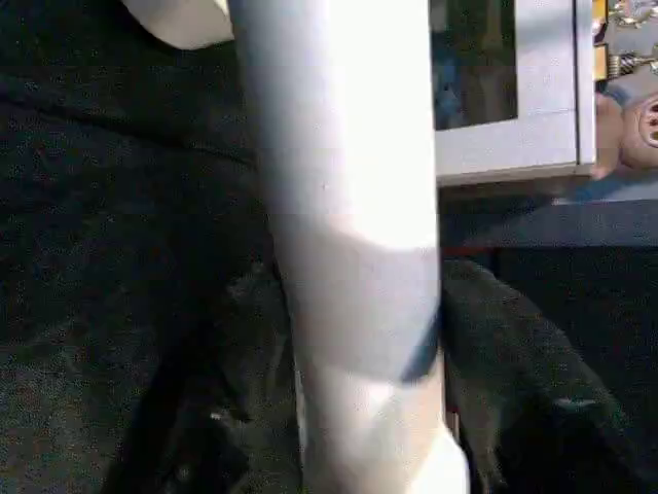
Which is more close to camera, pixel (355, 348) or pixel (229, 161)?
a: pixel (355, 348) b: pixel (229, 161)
a
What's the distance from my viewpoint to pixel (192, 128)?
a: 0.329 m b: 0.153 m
b
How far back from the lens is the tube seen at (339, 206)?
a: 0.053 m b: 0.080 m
b
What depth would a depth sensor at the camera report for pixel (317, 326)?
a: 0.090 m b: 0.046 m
a
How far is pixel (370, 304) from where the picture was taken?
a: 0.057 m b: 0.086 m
b
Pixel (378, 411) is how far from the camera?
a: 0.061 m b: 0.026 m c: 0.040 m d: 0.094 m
d
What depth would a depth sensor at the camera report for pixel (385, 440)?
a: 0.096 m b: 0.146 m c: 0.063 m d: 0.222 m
a
